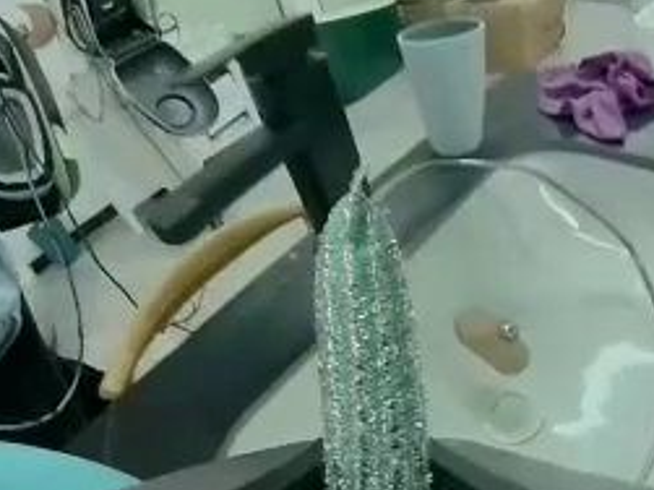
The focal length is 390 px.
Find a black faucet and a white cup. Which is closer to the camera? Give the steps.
Black faucet: at (303, 131), depth ≈ 25.9 cm
White cup: at (441, 53), depth ≈ 32.8 cm
Depths: 25.9 < 32.8
Closer to the camera: black faucet
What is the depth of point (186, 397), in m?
0.280
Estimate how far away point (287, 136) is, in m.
0.254
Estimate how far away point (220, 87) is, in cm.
212.9
